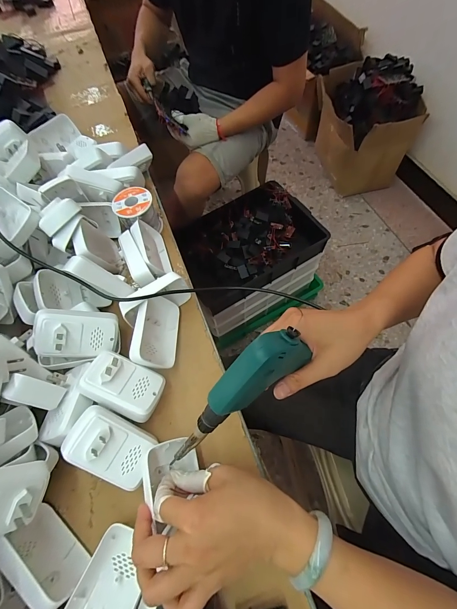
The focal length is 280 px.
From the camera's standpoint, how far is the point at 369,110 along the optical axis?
3.943ft

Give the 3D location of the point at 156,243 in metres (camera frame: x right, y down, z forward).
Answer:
(-0.119, -0.101, 0.464)

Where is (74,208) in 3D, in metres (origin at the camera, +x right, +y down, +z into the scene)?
(-0.202, -0.126, 0.366)

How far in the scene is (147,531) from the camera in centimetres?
24.5

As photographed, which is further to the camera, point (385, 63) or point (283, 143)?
point (283, 143)

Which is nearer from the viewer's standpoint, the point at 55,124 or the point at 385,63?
the point at 55,124

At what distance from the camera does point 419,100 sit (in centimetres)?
119.2

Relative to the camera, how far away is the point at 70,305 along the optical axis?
1.306ft

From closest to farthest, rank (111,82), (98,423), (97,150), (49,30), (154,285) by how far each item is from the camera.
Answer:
(98,423)
(154,285)
(97,150)
(111,82)
(49,30)

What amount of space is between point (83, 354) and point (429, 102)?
1.637 m

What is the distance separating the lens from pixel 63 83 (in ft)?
2.442

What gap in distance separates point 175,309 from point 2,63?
2.411 feet

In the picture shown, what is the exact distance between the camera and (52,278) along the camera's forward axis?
1.278 ft

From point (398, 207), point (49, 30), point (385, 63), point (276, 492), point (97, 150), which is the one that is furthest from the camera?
point (398, 207)

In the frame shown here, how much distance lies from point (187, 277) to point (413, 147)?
1473 mm

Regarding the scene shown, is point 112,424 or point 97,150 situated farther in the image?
point 97,150

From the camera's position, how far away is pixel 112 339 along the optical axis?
0.364 metres

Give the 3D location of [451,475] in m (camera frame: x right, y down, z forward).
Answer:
(0.173, 0.133, 0.217)

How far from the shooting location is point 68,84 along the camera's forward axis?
0.745m

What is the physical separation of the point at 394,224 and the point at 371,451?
130.8 cm

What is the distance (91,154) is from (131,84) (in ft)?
1.710

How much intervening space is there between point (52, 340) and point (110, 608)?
0.893 ft

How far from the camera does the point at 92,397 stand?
1.060 feet
